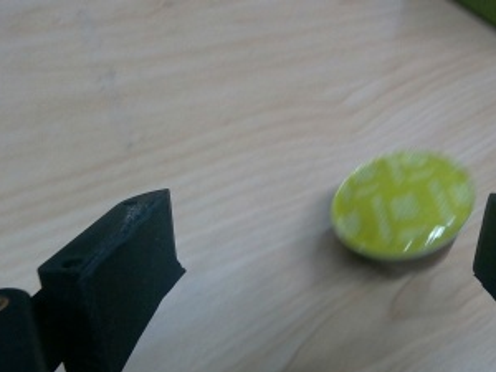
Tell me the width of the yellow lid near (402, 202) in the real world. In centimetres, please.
5.4 cm
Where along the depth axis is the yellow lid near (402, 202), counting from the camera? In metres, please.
0.138 m
